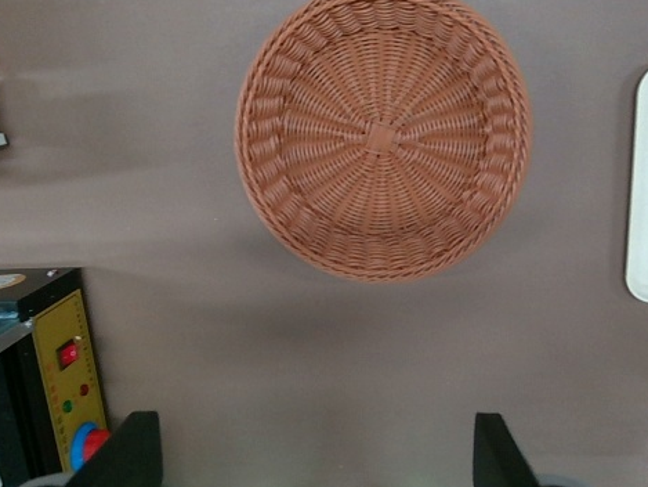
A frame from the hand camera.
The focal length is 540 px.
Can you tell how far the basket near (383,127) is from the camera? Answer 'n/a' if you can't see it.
I'd estimate 0.570 meters.
